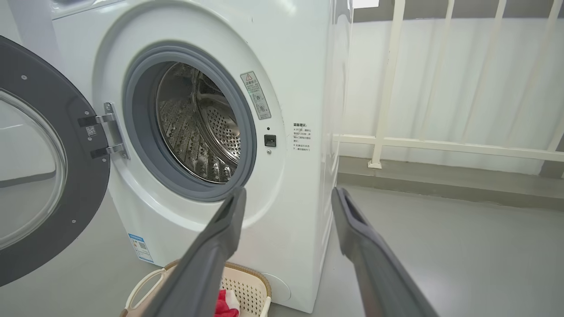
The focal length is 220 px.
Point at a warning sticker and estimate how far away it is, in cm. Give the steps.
Position in the image: (249, 78)
Edges: (246, 73), (266, 118)
Span in the image = √((266 - 246)² + (118 - 73)²) = 49 px
Real span ≈ 8.3 cm
Depth = focal length · real span / span in the image = 220 · 8.3 / 49 = 37.3 cm
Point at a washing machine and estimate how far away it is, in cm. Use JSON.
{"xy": [183, 108], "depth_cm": 79.8}
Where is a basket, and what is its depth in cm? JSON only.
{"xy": [243, 280], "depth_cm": 55.9}
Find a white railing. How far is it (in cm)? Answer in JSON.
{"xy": [502, 151], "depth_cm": 104.0}
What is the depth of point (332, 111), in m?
0.433
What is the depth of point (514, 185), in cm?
103.1
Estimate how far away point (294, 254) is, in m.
0.486
